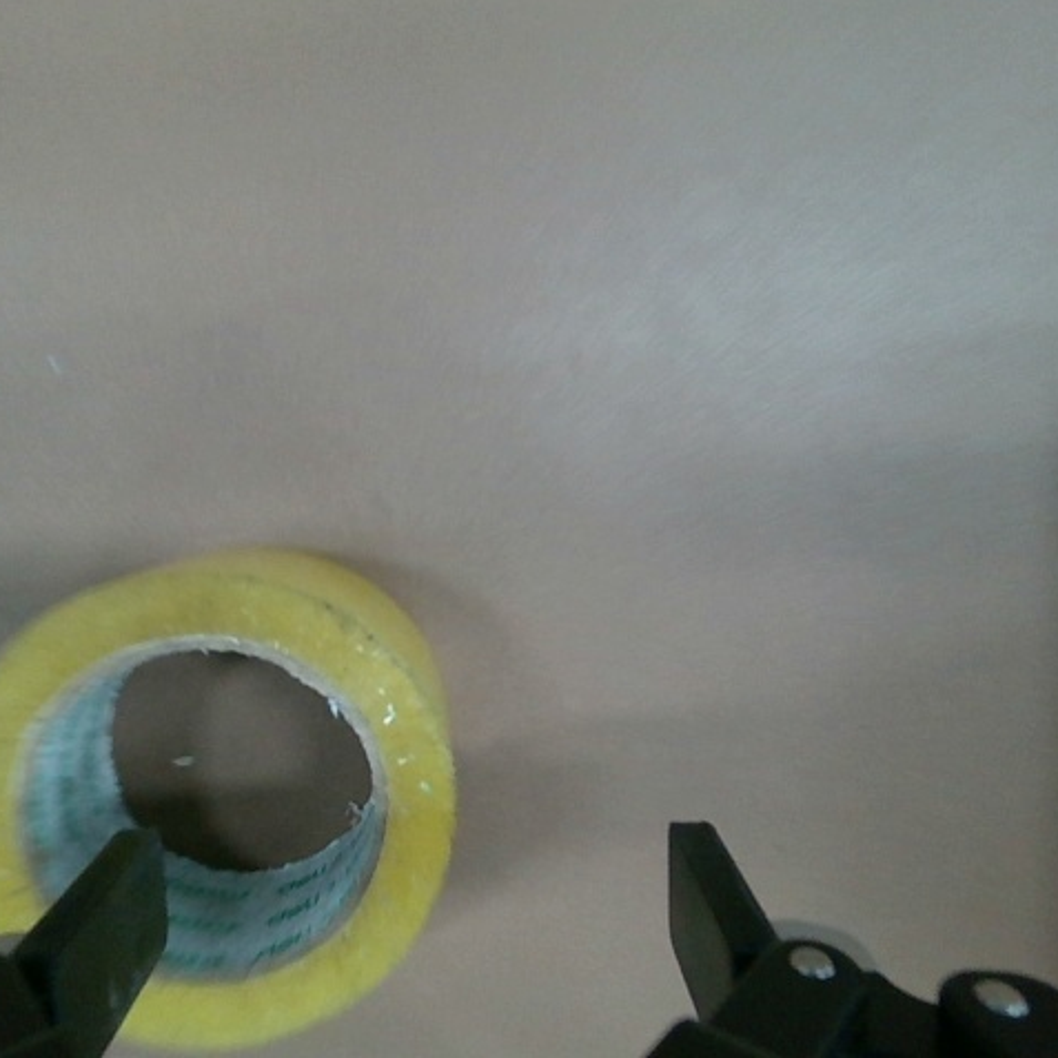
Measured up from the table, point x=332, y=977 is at 0.05 m.
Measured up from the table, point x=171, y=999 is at 0.04 m.
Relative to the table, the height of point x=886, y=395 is 0.00 m.
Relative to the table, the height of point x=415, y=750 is 0.05 m.
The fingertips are 0.07 m off the table.
